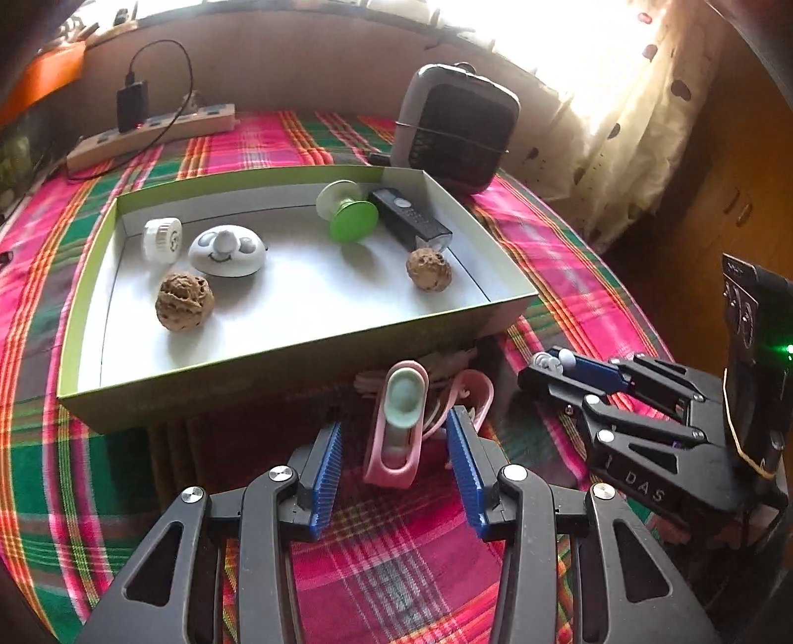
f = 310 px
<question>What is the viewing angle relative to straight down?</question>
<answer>43 degrees</answer>
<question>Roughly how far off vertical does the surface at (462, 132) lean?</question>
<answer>9 degrees</answer>
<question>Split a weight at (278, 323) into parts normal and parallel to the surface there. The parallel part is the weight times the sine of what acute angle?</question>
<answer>2 degrees</answer>
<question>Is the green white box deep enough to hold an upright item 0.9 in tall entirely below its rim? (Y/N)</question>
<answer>Y</answer>
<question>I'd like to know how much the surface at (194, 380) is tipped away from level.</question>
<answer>89 degrees</answer>
